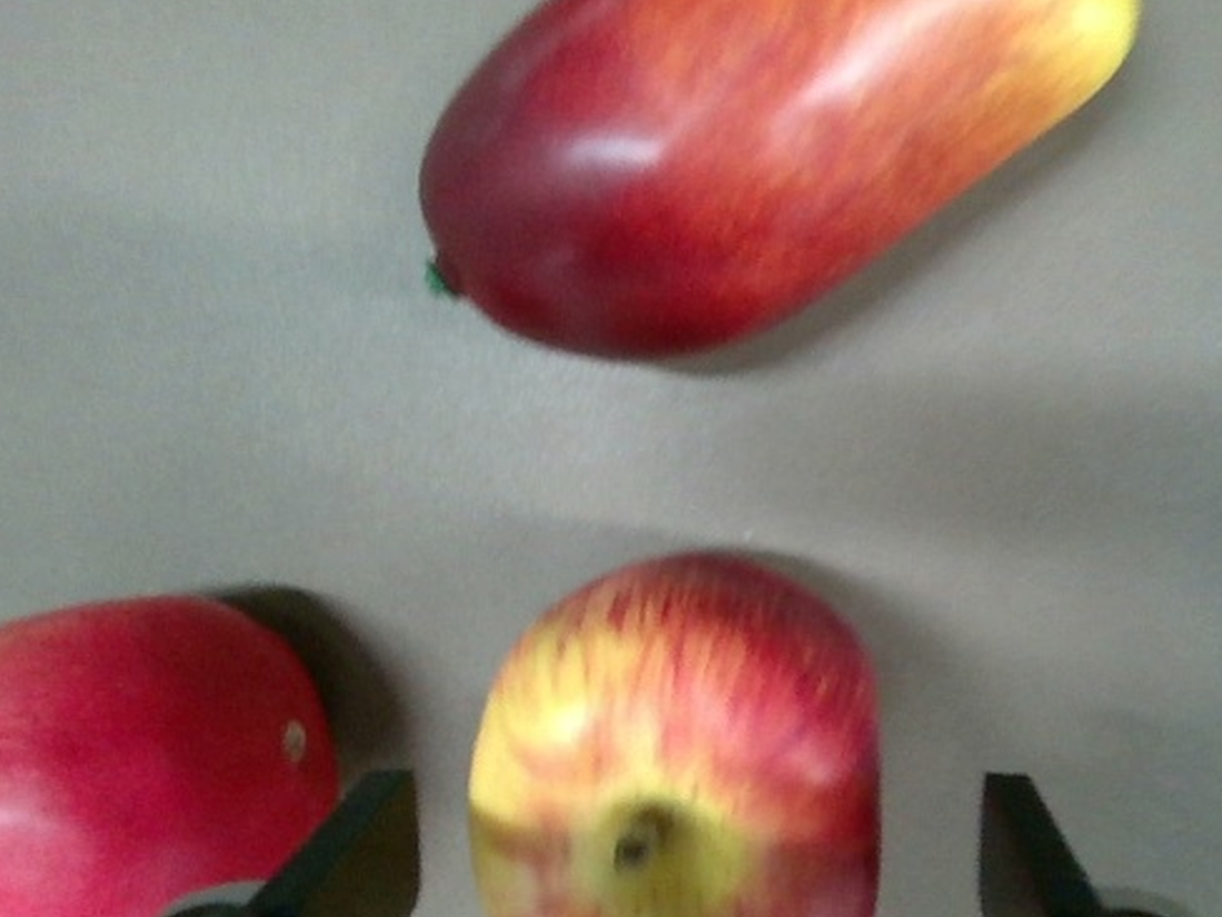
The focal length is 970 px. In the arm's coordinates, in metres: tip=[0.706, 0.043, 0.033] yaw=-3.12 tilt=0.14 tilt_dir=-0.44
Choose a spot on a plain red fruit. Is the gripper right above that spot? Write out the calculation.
Plain red fruit: pixel (118, 765)
Going straight down, the gripper lands at: (698, 829)
Gap right in the picture ≈ -0.091 m
Gap up in the picture ≈ 0.016 m
Picture right, in the arm's axes = (cos(yaw), sin(yaw)) = (cos(-3.12), sin(-3.12)) = (-1.000, -0.022)
Picture up, in the arm's axes = (-sin(yaw), cos(yaw)) = (0.022, -1.000)
Move = gap right × picture right + gap up × picture up = -0.091 × (-1.000, -0.022) + 0.016 × (0.022, -1.000) = (0.091, -0.014) m
Goal = tip + move = (0.706, 0.043) + (0.091, -0.014) = (0.797, 0.029) m
Distance to move = √(0.091² + (-0.014)²) = 0.092 m
Lined up (within 0.02 m)? 0.092 ≥ 0.02, so no
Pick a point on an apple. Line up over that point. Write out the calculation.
Apple: pixel (674, 792)
Going straight down, the gripper lands at: (698, 829)
Gap right in the picture ≈ 0.002 m
Gap up in the picture ≈ 0.017 m
Picture right, in the arm's axes = (cos(yaw), sin(yaw)) = (cos(-3.12), sin(-3.12)) = (-1.000, -0.022)
Picture up, in the arm's axes = (-sin(yaw), cos(yaw)) = (0.022, -1.000)
Move = gap right × picture right + gap up × picture up = 0.002 × (-1.000, -0.022) + 0.017 × (0.022, -1.000) = (-0.002, -0.017) m
Goal = tip + move = (0.706, 0.043) + (-0.002, -0.017) = (0.704, 0.026) m
Distance to move = √((-0.002)² + (-0.017)²) = 0.017 m
Lined up before moving (within 0.02 m)? 0.017 < 0.02, so yes
